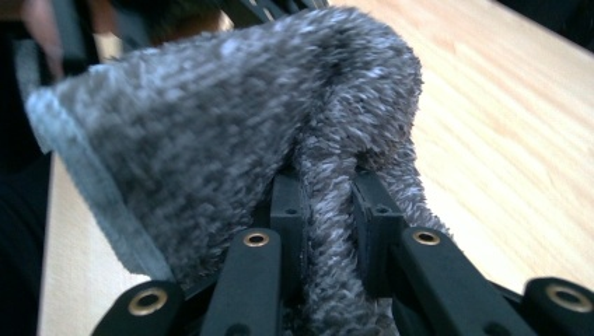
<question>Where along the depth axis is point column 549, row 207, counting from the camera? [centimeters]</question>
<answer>It's about 22.6 cm away.</answer>
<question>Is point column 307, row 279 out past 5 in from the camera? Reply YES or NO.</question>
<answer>NO</answer>
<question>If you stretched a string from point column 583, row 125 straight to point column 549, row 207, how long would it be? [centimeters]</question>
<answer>Looks like 13.5 cm.</answer>
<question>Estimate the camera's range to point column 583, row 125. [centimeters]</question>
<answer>Its depth is about 29.6 cm.</answer>
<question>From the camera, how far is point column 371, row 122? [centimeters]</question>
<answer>That's 8.8 cm.</answer>
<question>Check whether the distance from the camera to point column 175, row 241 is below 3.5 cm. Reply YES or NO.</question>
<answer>NO</answer>
